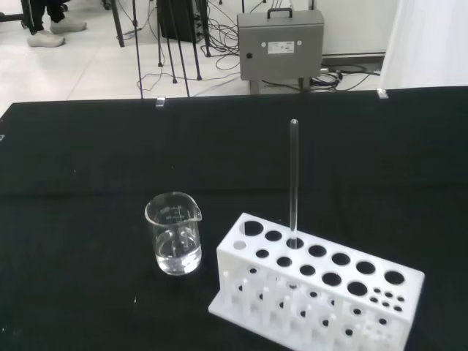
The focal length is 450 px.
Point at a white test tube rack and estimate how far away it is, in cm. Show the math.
Position in the image: (316, 289)
Opposite edges: (218, 264), (410, 328)
Size in the image = √((410 - 218)² + (328 - 264)²) = 202 px
Real size ≈ 22.9 cm
Depth = focal length · real size / size in the image = 450 · 22.9 / 202 = 51.0 cm
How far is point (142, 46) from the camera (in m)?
3.164
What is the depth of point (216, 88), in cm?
265.2
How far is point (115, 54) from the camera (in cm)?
307.7
